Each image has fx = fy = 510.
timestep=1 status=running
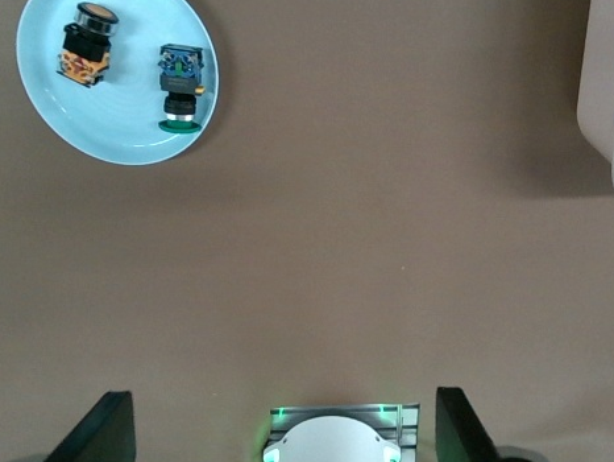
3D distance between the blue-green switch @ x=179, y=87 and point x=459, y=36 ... 261 millimeters
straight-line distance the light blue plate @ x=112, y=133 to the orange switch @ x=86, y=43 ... 95 millimeters
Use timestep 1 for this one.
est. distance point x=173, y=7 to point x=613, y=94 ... 369 millimeters
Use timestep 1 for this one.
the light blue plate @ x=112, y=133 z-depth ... 511 millimeters
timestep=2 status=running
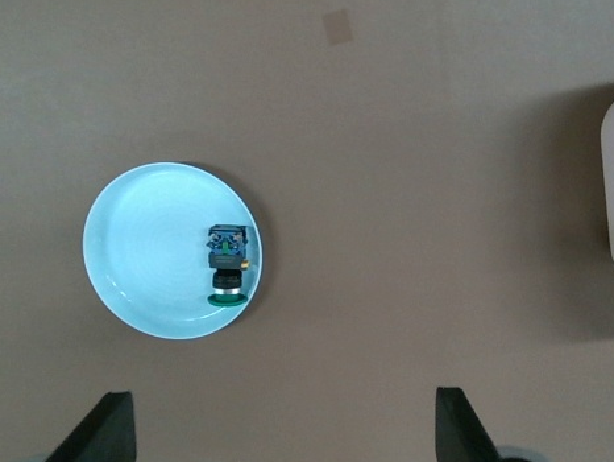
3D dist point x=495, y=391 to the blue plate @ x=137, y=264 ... 401 millimeters
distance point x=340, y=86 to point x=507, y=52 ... 160 millimeters
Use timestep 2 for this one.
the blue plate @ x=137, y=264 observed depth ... 542 millimeters
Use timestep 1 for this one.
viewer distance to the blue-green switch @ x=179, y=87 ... 460 millimeters
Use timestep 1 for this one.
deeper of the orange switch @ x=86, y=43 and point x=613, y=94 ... The orange switch @ x=86, y=43
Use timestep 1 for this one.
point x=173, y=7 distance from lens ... 451 millimeters
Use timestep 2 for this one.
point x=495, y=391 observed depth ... 545 millimeters
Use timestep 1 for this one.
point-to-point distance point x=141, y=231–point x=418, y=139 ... 315 millimeters
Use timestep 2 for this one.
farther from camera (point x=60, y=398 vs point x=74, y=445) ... Point x=60, y=398
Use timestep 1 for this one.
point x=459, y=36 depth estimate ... 458 millimeters
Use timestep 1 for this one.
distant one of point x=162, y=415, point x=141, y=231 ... Point x=162, y=415
